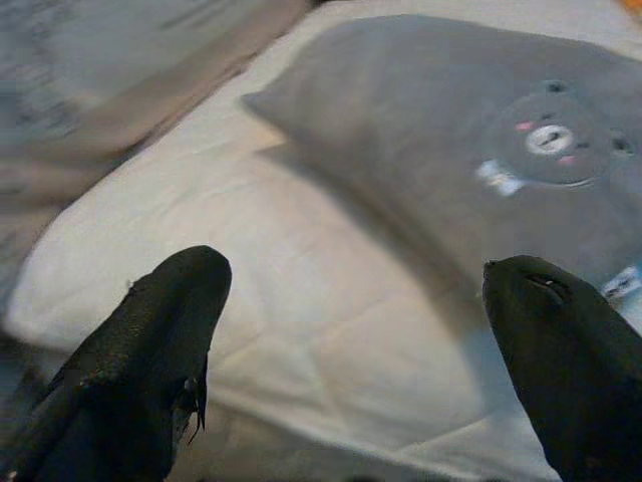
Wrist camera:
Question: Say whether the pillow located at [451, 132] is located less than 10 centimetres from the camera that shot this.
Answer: no

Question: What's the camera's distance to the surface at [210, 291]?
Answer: about 8.9 centimetres

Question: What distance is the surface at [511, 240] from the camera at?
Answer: about 24.0 centimetres

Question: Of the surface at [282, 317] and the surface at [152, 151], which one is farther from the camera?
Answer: the surface at [152, 151]

